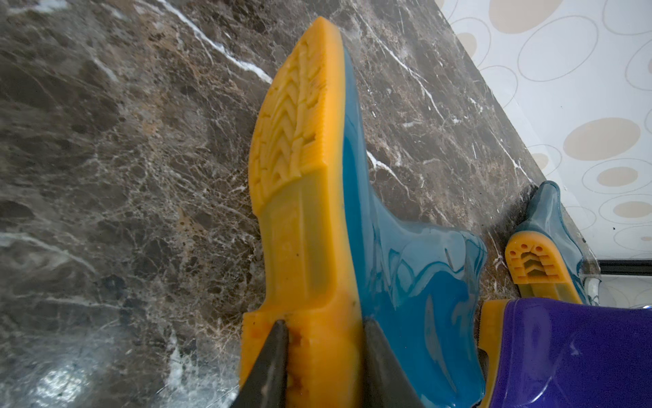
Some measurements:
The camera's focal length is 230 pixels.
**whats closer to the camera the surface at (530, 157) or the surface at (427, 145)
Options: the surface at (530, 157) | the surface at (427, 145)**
the surface at (427, 145)

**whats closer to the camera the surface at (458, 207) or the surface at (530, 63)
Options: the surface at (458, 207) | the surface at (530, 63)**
the surface at (458, 207)

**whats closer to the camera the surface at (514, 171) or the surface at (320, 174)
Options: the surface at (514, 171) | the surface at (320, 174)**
the surface at (320, 174)

